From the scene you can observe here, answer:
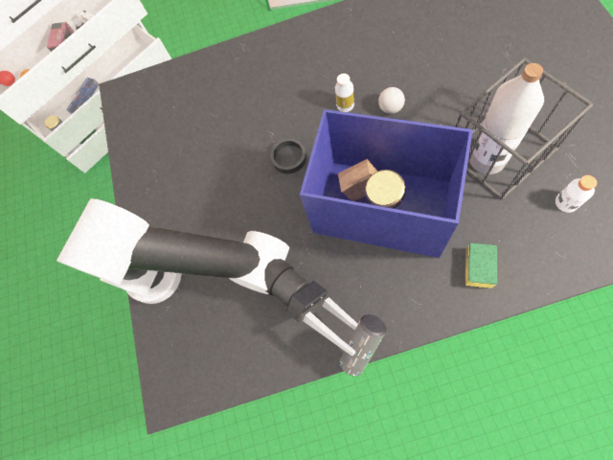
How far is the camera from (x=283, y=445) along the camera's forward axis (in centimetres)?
156.9

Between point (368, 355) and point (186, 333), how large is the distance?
432 mm

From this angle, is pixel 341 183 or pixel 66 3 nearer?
pixel 341 183

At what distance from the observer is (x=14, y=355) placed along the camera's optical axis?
183.1cm

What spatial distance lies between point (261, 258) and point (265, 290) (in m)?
0.074

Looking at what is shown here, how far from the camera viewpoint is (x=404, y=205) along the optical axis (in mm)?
1026

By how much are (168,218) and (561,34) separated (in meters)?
1.150

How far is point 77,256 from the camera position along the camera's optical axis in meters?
0.659

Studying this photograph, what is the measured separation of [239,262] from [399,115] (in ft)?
1.907

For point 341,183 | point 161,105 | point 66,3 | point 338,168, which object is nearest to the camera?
point 341,183

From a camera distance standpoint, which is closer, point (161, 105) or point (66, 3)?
point (161, 105)

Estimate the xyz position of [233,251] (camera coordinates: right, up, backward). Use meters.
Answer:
(-0.149, -0.044, -0.869)

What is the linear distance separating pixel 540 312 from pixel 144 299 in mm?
1411

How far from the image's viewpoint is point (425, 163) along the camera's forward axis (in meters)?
0.980

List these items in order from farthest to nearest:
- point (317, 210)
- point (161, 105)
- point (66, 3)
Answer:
point (66, 3) → point (161, 105) → point (317, 210)

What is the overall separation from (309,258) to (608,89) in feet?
2.809

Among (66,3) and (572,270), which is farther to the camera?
(66,3)

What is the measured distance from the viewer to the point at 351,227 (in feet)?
3.061

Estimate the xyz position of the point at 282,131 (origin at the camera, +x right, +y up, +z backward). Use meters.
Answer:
(-0.066, 0.265, -1.149)

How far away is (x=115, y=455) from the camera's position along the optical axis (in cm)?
163.4

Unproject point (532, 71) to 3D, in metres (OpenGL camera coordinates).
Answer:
(0.399, 0.280, -0.753)

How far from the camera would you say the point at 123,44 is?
6.961 ft

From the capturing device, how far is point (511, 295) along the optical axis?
924mm
